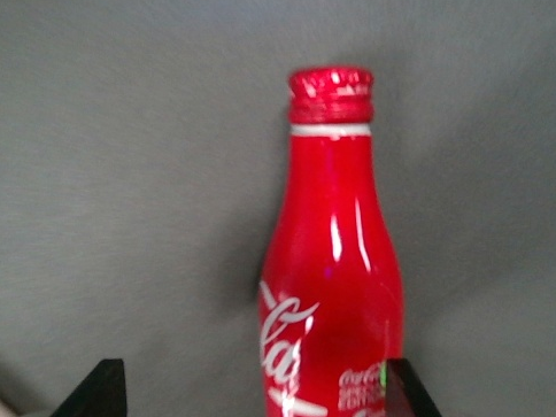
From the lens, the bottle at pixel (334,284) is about 139 millimetres away.
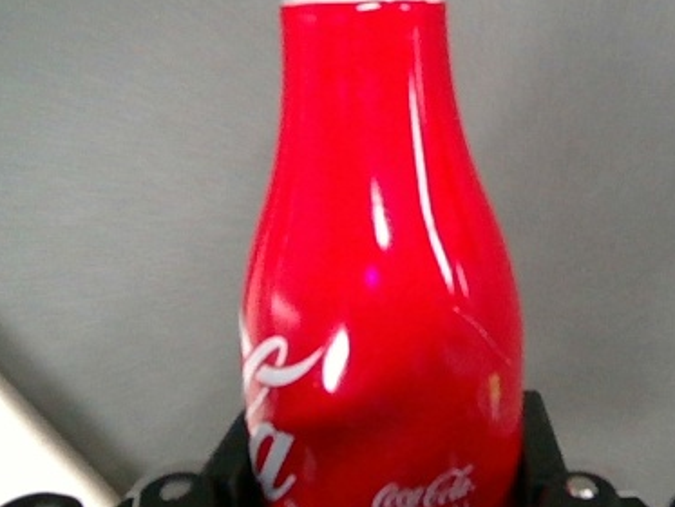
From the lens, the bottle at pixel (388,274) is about 110 millimetres away.
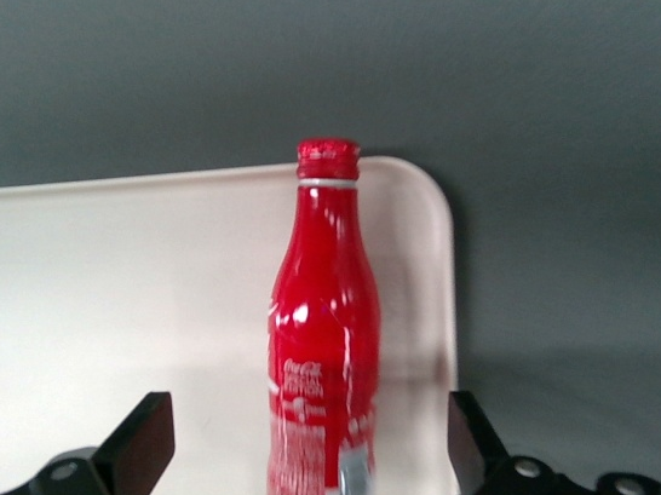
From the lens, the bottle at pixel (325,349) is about 199 millimetres away.
